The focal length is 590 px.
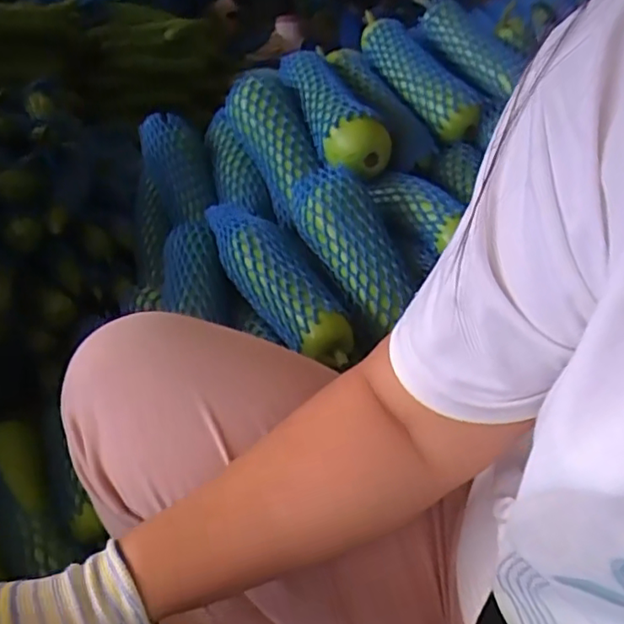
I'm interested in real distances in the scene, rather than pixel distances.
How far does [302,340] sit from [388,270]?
119 millimetres

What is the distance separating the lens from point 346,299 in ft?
2.043

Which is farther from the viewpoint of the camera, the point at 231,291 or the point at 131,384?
the point at 231,291

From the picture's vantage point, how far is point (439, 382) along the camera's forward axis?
294mm

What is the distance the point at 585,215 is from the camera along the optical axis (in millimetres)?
215

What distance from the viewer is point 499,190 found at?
25.3 cm

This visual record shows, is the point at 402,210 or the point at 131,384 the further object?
the point at 402,210

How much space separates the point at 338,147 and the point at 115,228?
0.349m

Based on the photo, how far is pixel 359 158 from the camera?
2.225 ft

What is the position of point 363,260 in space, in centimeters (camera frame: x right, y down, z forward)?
(5.3, -5.4, 61.8)

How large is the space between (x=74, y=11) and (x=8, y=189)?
78.4cm

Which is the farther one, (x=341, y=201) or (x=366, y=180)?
(x=366, y=180)

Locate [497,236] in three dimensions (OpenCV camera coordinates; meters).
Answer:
(0.079, -0.032, 0.253)

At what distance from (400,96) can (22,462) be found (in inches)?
25.25

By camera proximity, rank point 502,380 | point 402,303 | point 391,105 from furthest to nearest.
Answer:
point 391,105
point 402,303
point 502,380

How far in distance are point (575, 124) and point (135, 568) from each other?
0.937 feet

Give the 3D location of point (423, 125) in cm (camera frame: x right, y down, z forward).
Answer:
(14.1, -23.6, 75.1)

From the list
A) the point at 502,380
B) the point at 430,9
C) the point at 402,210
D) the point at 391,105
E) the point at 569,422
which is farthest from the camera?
the point at 430,9

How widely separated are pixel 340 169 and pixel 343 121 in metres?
0.061

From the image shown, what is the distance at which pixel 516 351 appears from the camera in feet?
0.867

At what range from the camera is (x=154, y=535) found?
0.999ft

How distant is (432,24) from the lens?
33.14 inches

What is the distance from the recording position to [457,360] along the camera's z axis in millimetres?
282
